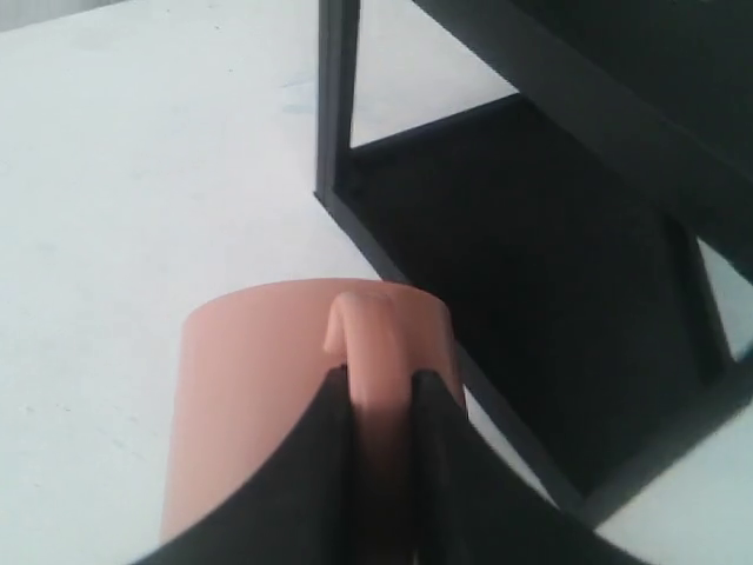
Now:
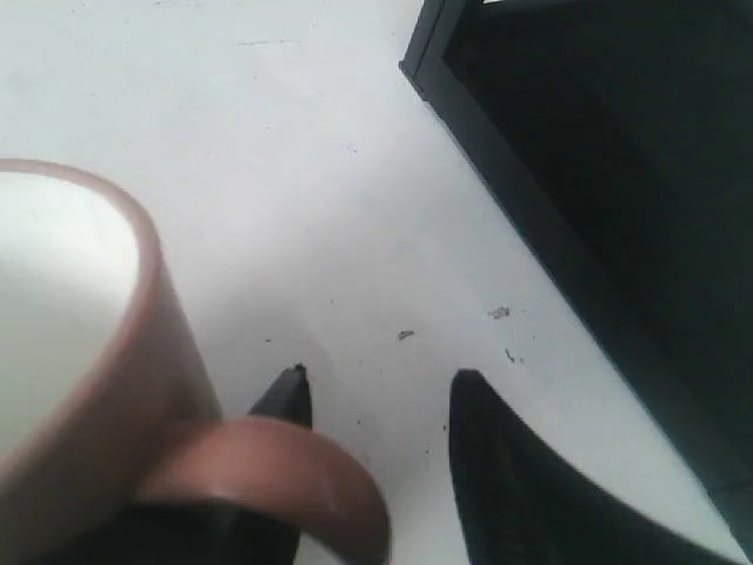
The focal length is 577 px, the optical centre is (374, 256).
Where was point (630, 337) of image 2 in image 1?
[475, 370]
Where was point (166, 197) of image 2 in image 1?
[148, 308]
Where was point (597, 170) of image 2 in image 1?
[458, 253]
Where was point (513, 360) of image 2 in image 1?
hidden
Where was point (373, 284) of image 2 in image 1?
hidden
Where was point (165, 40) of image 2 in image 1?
[150, 200]
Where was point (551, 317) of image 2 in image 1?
hidden
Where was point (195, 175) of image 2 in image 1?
[169, 291]
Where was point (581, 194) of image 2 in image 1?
[444, 272]
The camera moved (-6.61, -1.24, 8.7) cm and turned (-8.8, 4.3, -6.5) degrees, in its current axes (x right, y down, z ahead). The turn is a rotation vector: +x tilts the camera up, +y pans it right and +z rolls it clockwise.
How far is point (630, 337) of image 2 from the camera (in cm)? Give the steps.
Match in image 1: (475, 370)
Lens distortion: small
With the camera's turn undone = (475, 370) rotated by (8.8, -4.3, 6.5) degrees = (421, 287)
Parallax in x = 421 - 630 = -209 px
Pixels from centre = 421 - 374 = 47 px
Depth = (focal length * move right - pixels from centre * move ahead) / parallax = (577 * (-6.61) - 47 * 8.7) / (-209) = (-3813.97 - 408.9) / (-209) = -4222.87 / (-209) = 20.2 cm
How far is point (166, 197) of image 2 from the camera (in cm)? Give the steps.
Match in image 1: (148, 308)
Lens distortion: small
With the camera's turn undone = (148, 308) rotated by (8.8, -4.3, 6.5) degrees = (97, 190)
Parallax in x = 97 - 166 = -69 px
Pixels from centre = 97 - 374 = -277 px
Depth = (focal length * move right - pixels from centre * move ahead) / parallax = (577 * (-6.61) - (-277) * 8.7) / (-69) = (-3813.97 - (-2409.9)) / (-69) = -1404.07 / (-69) = 20.3 cm
